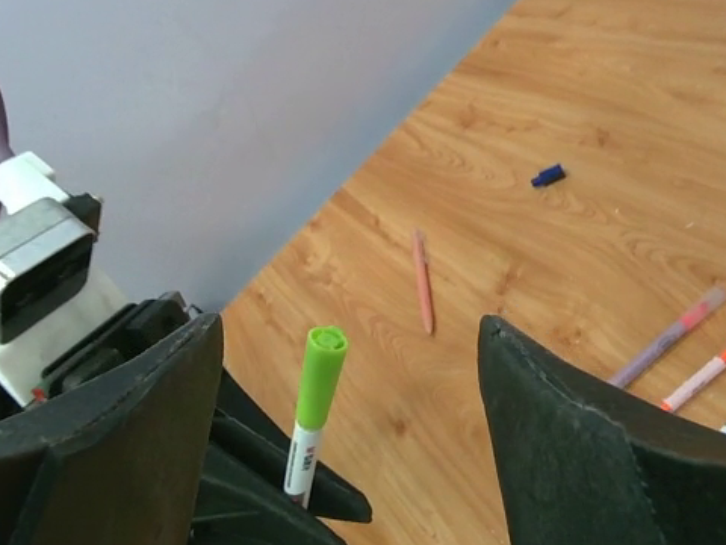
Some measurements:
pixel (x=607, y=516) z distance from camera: 7 cm
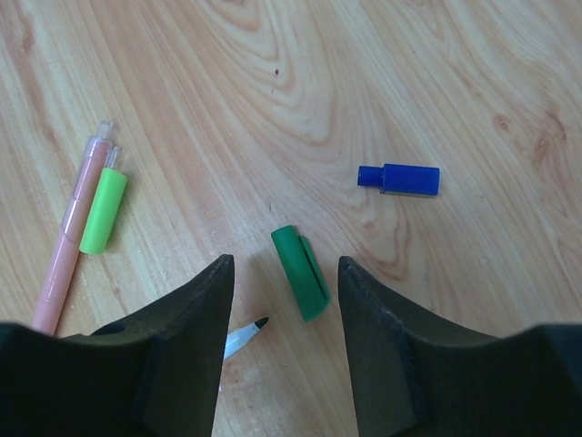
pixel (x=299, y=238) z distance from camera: 16 cm
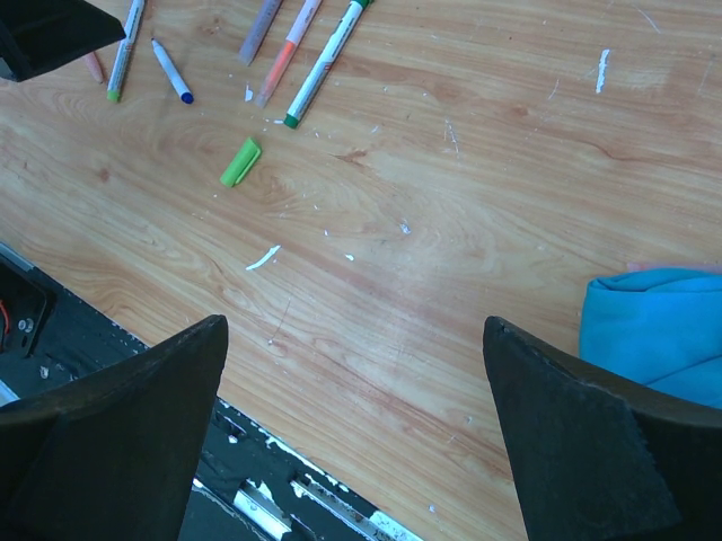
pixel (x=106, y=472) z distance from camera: 8 cm
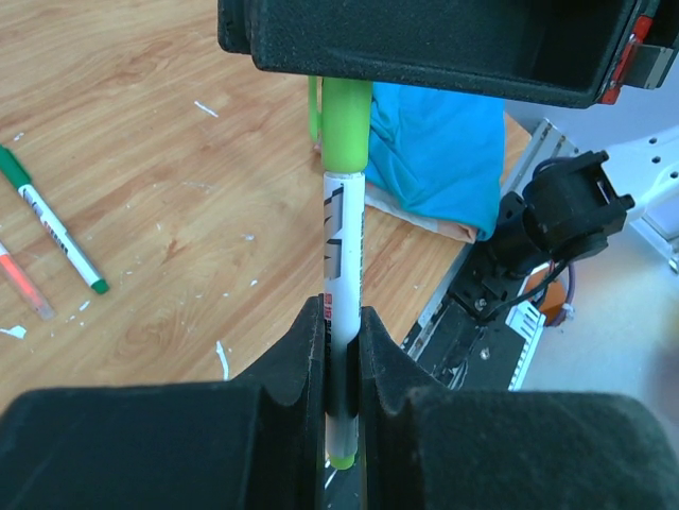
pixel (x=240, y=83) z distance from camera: 44 cm
